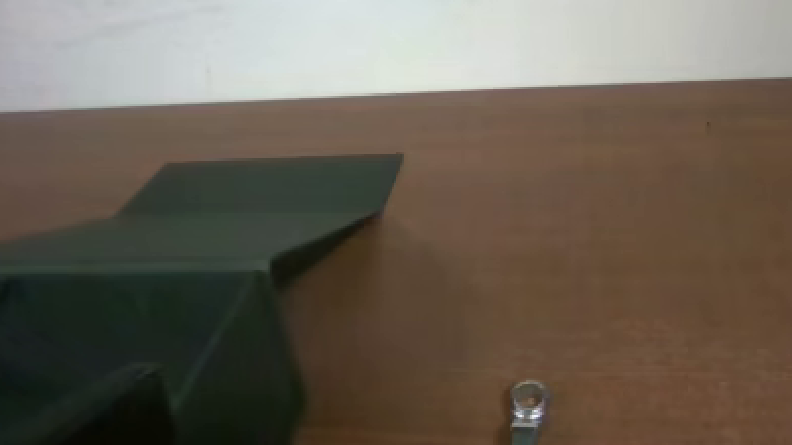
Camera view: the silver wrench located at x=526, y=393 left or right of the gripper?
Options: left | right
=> right
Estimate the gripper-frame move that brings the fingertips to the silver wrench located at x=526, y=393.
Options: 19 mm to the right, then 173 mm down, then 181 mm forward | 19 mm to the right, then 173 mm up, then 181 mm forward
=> 19 mm to the right, then 173 mm down, then 181 mm forward
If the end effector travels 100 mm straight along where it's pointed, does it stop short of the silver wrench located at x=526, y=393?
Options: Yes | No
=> Yes
